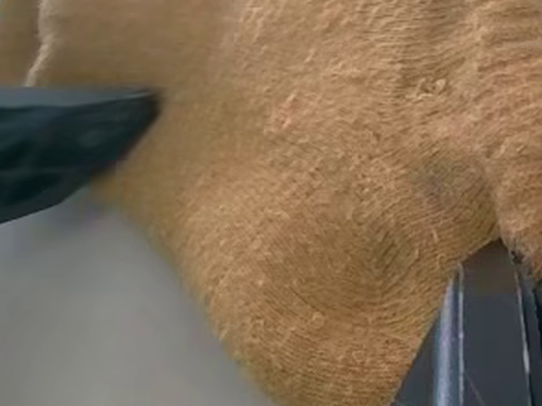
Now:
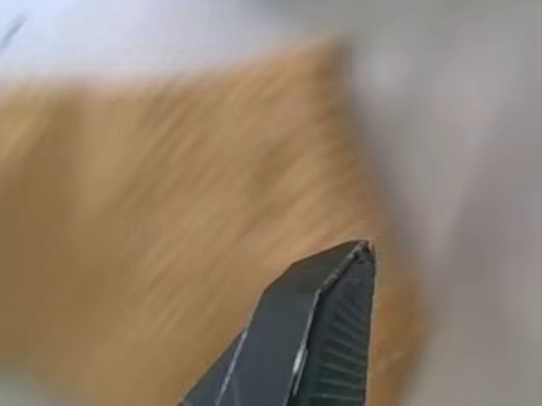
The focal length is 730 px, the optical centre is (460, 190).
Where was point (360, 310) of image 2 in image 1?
on the gripper
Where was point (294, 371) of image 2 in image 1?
on the gripper
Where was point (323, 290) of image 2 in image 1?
on the gripper
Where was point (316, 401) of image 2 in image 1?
on the gripper
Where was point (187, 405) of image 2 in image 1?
on the gripper
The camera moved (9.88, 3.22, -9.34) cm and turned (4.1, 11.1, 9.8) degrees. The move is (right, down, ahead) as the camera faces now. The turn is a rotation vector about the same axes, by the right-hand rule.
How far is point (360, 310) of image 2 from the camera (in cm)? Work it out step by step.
Match in image 1: it moves with the camera, so can't triangulate
Estimated depth ≈ 9.0 cm
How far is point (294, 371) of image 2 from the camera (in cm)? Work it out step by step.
Match in image 1: it moves with the camera, so can't triangulate
Estimated depth ≈ 6.7 cm
